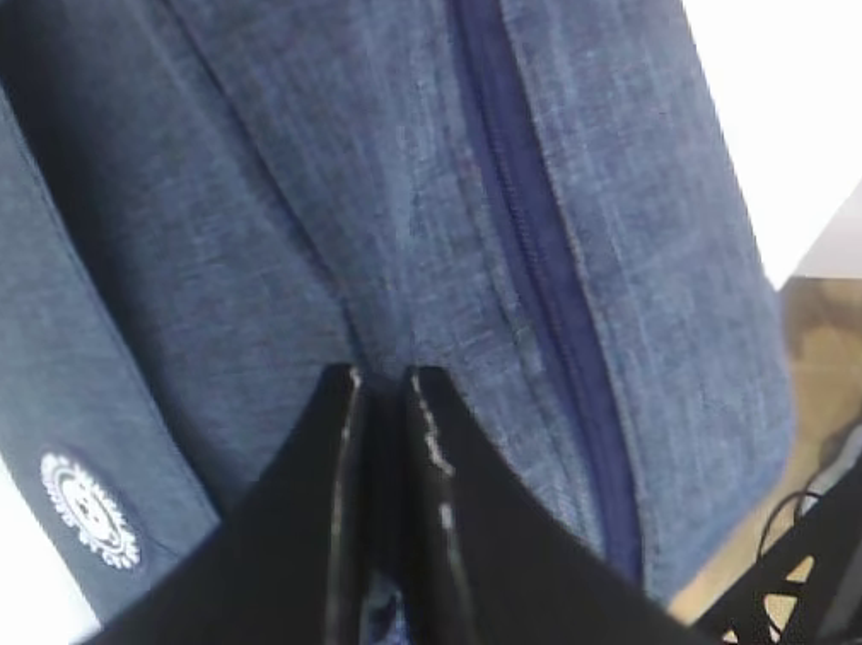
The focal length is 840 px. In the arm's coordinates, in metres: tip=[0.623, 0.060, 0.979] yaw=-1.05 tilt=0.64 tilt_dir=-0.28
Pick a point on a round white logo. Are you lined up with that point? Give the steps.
Round white logo: at (89, 511)
Where the gripper would land if lowered straight down: (384, 428)
Gap right in the image ≈ -0.023 m
Gap up in the image ≈ -0.032 m
Image right, in the arm's axes = (cos(yaw), sin(yaw)) = (cos(-1.05), sin(-1.05)) = (0.498, -0.867)
Image up, in the arm's axes = (-sin(yaw), cos(yaw)) = (0.867, 0.498)
Move = gap right · image right + gap up · image up = -0.023 · (0.498, -0.867) + (-0.032) · (0.867, 0.498) = (-0.039, 0.004) m
Goal = tip + move = (0.623, 0.060) + (-0.039, 0.004) = (0.584, 0.064) m
Distance to move = √((-0.039)² + 0.004²) = 0.039 m
Lined up (within 0.02 m)? 0.039 ≥ 0.02, so no
